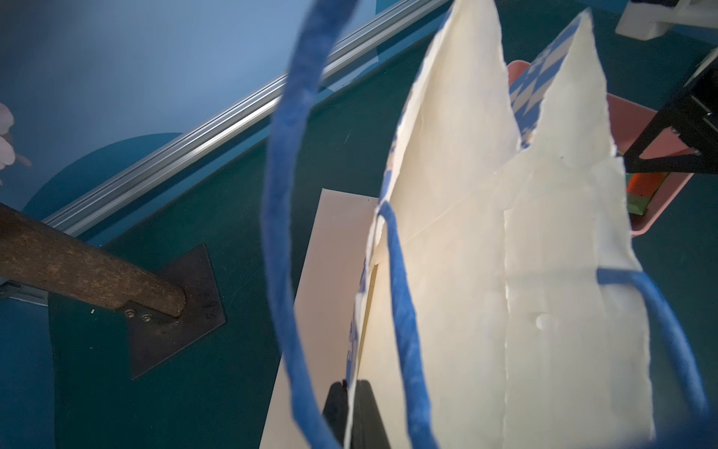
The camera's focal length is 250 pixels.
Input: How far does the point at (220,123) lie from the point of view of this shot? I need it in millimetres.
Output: 411 millimetres
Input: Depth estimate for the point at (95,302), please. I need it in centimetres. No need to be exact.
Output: 26 centimetres
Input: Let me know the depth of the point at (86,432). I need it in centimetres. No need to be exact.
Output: 31 centimetres
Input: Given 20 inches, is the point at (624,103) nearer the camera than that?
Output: yes
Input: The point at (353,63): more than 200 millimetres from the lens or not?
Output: yes
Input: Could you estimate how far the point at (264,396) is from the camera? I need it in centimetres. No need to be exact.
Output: 30 centimetres
